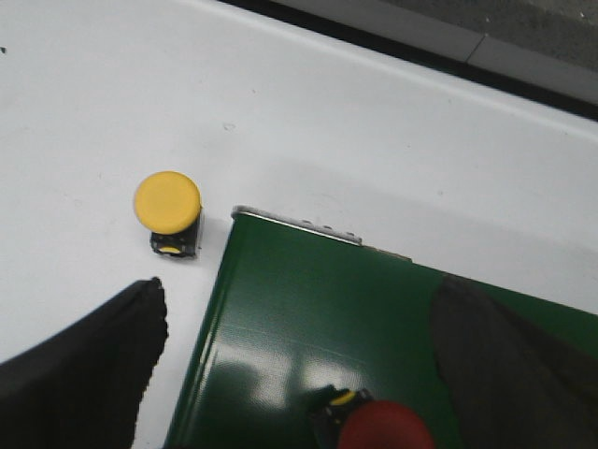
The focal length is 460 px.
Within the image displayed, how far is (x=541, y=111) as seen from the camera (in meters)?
0.419

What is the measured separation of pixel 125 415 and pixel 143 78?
0.332 metres

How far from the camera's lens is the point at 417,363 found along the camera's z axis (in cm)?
26.0

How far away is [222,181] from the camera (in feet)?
1.166

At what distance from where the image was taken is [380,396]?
9.91 inches

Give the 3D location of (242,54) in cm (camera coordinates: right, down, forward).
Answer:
(-5.0, -12.9, 39.9)

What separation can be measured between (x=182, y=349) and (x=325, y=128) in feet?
0.668

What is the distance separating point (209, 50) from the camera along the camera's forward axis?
396 mm

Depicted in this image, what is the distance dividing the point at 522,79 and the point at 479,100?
4.4cm

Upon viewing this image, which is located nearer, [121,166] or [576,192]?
[121,166]

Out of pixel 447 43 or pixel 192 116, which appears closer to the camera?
pixel 192 116

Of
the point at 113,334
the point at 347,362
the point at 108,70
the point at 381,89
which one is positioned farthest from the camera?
the point at 381,89

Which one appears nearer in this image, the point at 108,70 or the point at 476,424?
the point at 476,424

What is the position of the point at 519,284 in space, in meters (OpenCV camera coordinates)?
(0.169, 0.062, 0.355)

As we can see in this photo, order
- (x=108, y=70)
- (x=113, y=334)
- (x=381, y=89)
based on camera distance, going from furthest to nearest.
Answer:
(x=381, y=89), (x=108, y=70), (x=113, y=334)

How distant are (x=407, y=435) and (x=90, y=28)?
384mm

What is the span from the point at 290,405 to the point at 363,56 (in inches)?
11.85

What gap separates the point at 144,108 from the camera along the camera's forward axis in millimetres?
369

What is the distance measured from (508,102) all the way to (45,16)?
409 millimetres

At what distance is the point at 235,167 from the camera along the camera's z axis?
361mm

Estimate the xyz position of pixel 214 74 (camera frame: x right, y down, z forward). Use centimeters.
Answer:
(-7.2, -10.9, 38.9)

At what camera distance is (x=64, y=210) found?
333mm

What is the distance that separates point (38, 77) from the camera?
367 mm
